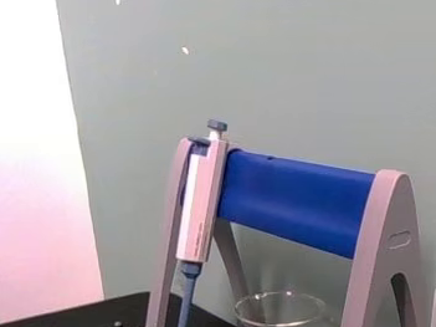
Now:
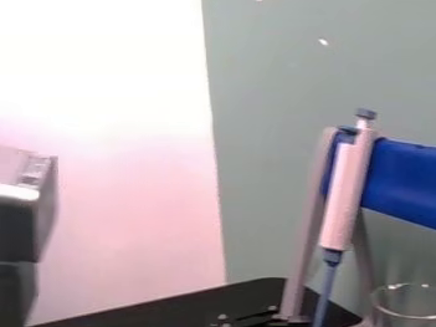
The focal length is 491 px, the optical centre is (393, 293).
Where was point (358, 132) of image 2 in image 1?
[209, 143]
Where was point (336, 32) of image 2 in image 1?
[195, 37]
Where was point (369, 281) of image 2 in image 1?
[242, 292]
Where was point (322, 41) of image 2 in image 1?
[184, 50]
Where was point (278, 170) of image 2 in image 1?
[149, 181]
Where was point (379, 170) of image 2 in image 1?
[233, 181]
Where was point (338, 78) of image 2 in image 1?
[202, 89]
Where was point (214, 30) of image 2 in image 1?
[72, 32]
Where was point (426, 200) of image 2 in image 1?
[277, 210]
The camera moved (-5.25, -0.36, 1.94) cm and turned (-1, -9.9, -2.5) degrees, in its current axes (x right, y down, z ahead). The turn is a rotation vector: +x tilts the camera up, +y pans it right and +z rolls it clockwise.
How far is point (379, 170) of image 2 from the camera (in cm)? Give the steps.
Match in image 1: (233, 181)
Lens distortion: small
With the camera's turn undone = (233, 181) rotated by (1, 9.9, 2.5) degrees = (327, 172)
Disparity in x = 327 - 379 = -52 px
Pixels from centre = 327 - 393 = -66 px
Depth = (focal length * move right - pixels from centre * move ahead) / disparity = (491 * (-5.25) - (-66) * 1.94) / (-52) = (-2577.75 - (-128.04)) / (-52) = -2449.71 / (-52) = 47.1 cm
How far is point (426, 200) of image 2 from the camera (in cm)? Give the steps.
Match in image 1: (277, 210)
Lens distortion: small
With the camera's turn undone = (277, 210) rotated by (1, 9.9, 2.5) degrees = (367, 200)
Disparity in x = 367 - 426 = -59 px
Pixels from centre = 367 - 393 = -26 px
Depth = (focal length * move right - pixels from centre * move ahead) / disparity = (491 * (-5.25) - (-26) * 1.94) / (-59) = (-2577.75 - (-50.44)) / (-59) = -2527.31 / (-59) = 42.8 cm
